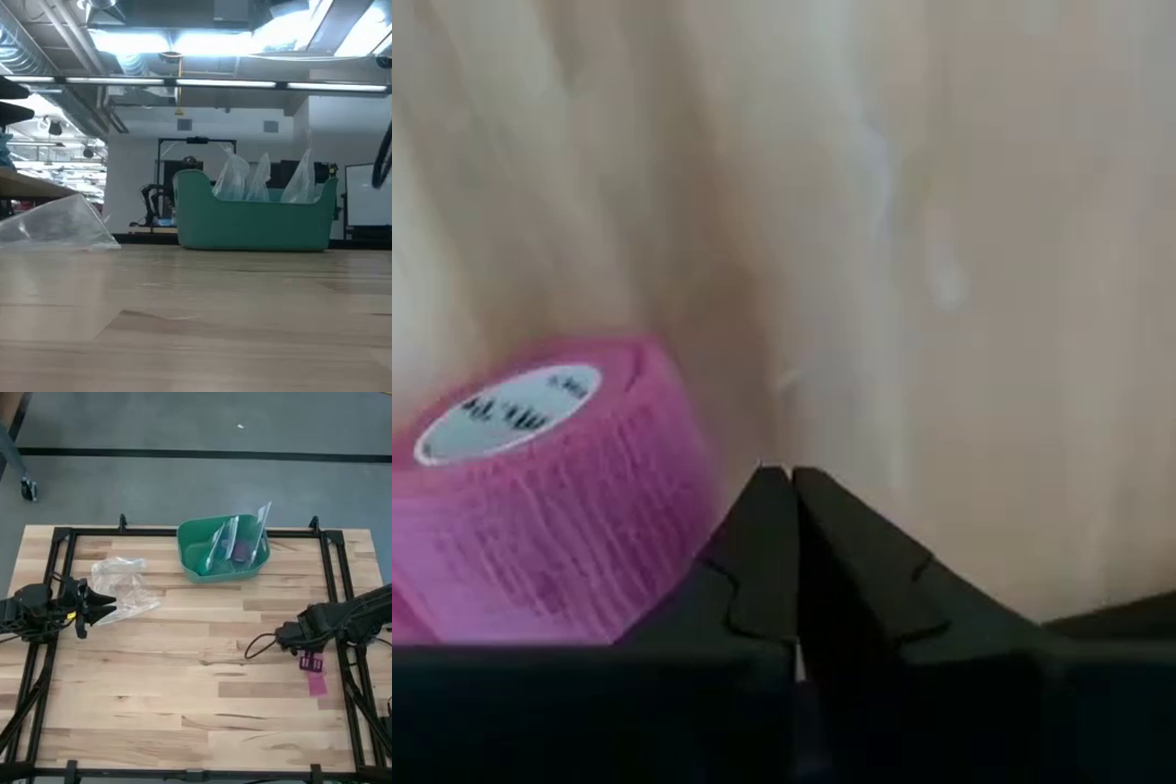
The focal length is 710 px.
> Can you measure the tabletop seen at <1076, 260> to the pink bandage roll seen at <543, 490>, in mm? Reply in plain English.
About 105 millimeters apart.
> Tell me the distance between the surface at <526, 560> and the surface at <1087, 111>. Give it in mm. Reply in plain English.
approx 120 millimeters
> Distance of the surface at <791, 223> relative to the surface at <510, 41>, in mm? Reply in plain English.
Somewhere around 54 millimeters.
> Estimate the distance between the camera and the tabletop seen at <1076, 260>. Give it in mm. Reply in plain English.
I'd say 138 millimeters.
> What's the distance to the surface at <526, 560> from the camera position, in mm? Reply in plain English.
About 108 millimeters from the camera.
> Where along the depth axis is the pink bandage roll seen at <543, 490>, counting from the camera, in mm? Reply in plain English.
That's 103 millimeters.
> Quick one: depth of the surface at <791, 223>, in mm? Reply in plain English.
I'd say 126 millimeters.
